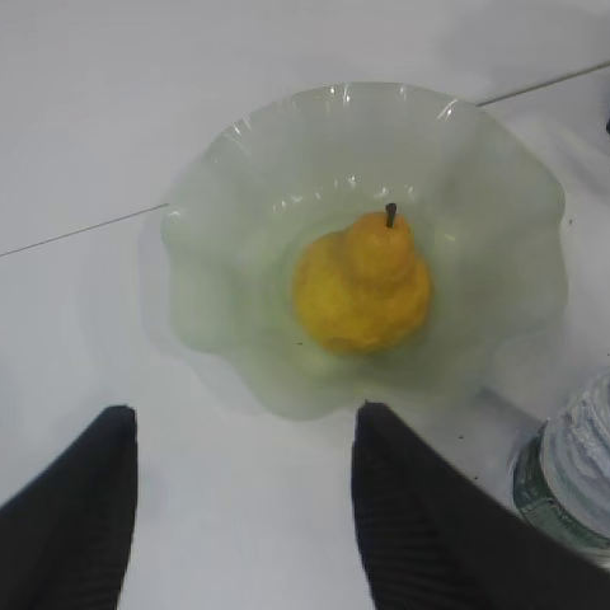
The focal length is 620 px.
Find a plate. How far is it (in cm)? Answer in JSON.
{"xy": [206, 253], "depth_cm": 38.0}
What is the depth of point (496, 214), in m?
0.362
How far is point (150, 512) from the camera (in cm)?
34.2
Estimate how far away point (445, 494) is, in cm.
8.5
